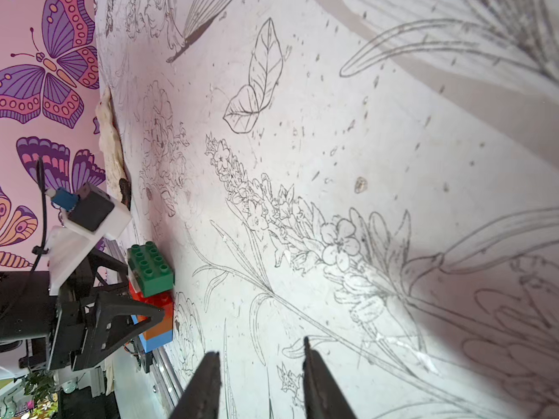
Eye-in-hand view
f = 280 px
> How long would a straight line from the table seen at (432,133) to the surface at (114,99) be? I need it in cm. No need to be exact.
49 cm
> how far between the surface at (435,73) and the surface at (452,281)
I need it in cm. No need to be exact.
6 cm
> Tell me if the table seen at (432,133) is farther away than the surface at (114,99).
no
